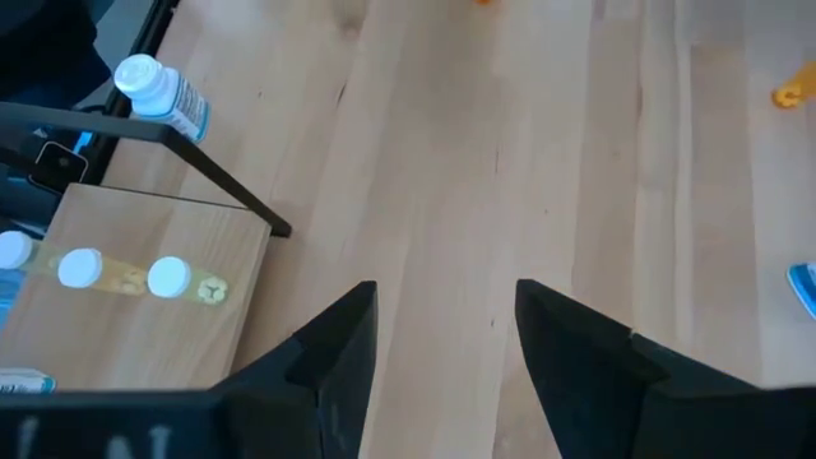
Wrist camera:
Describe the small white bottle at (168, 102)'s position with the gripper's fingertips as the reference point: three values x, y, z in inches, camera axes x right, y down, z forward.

(-8.9, -5.2, 10.4)

